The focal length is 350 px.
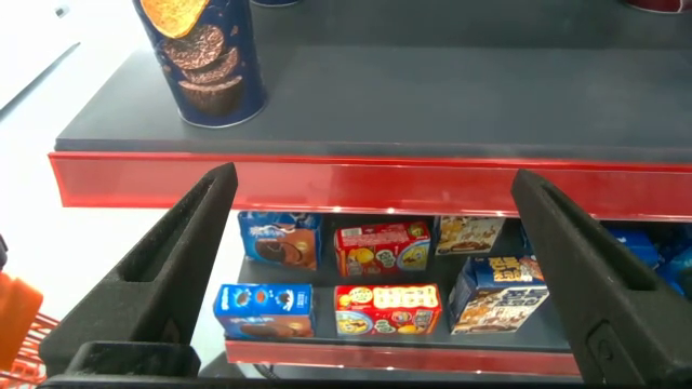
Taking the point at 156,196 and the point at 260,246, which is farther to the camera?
the point at 260,246

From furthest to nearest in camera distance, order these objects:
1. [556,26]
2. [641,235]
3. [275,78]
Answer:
[641,235]
[556,26]
[275,78]

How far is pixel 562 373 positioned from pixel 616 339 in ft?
1.969

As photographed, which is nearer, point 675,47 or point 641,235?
point 675,47

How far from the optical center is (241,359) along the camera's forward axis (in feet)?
1.795

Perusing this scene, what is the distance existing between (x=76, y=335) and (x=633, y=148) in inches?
11.35

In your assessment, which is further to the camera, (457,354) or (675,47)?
(457,354)

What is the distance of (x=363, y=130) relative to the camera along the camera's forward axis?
9.36 inches

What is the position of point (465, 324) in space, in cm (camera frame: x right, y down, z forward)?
(17.4, 18.3, 50.8)

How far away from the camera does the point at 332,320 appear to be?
53.9 centimetres

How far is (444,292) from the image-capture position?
570mm

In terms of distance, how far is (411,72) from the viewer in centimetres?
28.6

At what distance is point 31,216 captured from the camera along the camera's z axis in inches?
53.49

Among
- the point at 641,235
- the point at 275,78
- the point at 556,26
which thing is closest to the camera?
the point at 275,78

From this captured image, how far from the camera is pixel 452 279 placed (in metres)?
0.583

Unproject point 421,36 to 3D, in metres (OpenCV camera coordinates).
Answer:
(0.071, -0.151, 0.329)

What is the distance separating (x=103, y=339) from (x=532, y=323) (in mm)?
594

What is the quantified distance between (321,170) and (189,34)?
0.108m

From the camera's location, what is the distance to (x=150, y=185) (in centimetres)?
23.5

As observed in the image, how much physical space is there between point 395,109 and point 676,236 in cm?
58.4

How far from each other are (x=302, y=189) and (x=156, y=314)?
16.2cm

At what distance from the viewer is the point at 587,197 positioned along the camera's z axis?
0.229 m

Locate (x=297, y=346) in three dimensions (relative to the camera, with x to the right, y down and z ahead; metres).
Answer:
(-0.069, 0.219, 0.520)
